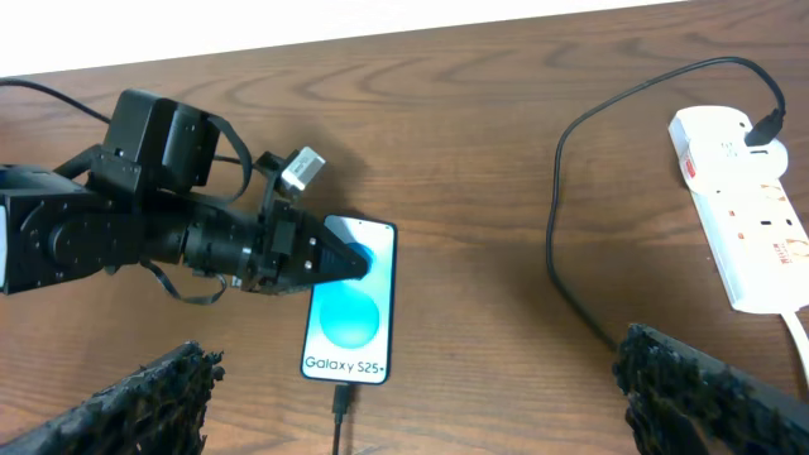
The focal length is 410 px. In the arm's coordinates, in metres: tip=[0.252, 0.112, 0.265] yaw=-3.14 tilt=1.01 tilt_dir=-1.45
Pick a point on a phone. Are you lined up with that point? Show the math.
Phone: pixel (349, 326)
Where the gripper would land, going straight down: (463, 454)
Error right in the image ≈ -0.095 m
Error up in the image ≈ 0.102 m
Image right, in the arm's axes = (cos(yaw), sin(yaw)) = (cos(-3.14), sin(-3.14)) = (-1.000, -0.002)
Image up, in the arm's axes = (-sin(yaw), cos(yaw)) = (0.002, -1.000)
Move = error right × image right + error up × image up = -0.095 × (-1.000, -0.002) + 0.102 × (0.002, -1.000) = (0.095, -0.102) m
New position = tip + move = (0.252, 0.112) + (0.095, -0.102) = (0.347, 0.010) m
Length of the move = √(0.095² + (-0.102)²) = 0.139 m
Lined up (within 0.02 m)? 0.139 ≥ 0.02, so no
